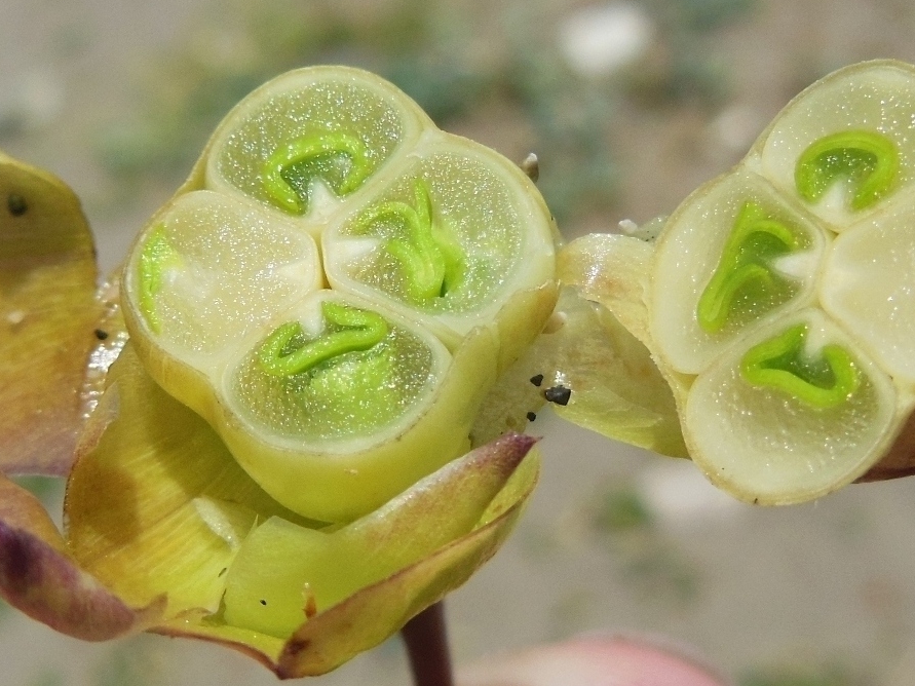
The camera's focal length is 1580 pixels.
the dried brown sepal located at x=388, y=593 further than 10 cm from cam Nope
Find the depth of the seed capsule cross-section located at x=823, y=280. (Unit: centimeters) 5.6 cm or so.
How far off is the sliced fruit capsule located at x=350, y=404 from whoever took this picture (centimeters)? Somewhere near 5.5 cm.
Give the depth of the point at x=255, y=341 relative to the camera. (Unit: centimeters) Maybe 5.7 cm.
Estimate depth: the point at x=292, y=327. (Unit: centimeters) Roughly 5.7 cm from the viewpoint.
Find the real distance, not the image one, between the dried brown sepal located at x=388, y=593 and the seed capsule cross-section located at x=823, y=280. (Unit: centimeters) Roughly 1.9 cm in a straight line.
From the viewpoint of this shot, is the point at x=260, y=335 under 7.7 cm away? Yep
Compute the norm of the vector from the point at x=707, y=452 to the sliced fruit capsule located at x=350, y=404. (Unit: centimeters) Somewhere around 1.3 cm.
